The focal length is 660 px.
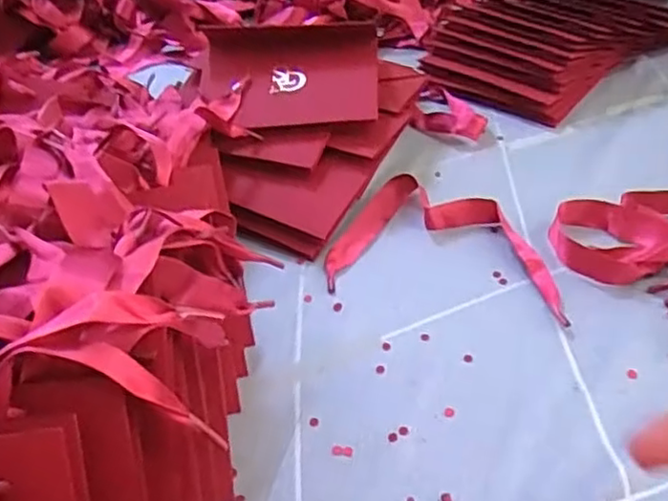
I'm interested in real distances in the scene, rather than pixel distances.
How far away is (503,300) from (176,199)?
216 millimetres

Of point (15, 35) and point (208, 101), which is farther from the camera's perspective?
point (15, 35)

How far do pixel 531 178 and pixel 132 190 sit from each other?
0.992 feet

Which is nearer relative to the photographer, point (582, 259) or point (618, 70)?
point (582, 259)

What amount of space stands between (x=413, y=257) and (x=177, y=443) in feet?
0.740

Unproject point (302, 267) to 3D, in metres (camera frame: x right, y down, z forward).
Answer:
(-0.022, 0.011, 0.454)

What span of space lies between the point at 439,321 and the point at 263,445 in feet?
0.436

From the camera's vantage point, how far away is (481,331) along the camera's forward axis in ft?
1.316

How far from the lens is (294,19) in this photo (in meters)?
0.742

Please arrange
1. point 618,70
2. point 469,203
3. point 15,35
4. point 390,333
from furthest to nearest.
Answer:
point 15,35
point 618,70
point 469,203
point 390,333

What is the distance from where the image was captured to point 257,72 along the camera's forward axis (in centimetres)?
53.8

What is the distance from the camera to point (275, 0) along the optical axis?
30.94 inches

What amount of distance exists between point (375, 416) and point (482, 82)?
0.364m

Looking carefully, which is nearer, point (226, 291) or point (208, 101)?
point (226, 291)

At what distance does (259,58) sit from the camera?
0.550 metres

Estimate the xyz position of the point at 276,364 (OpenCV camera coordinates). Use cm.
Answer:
(-3.4, 6.8, 39.3)

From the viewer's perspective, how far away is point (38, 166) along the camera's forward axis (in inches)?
16.21

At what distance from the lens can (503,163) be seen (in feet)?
1.765

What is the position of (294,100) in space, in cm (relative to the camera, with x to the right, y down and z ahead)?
(-3.0, -11.6, 51.4)

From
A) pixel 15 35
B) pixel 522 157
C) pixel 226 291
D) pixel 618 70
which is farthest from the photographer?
pixel 15 35

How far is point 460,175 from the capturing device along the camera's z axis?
530mm

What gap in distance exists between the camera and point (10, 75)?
0.535 meters

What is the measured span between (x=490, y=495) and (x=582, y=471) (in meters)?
0.048
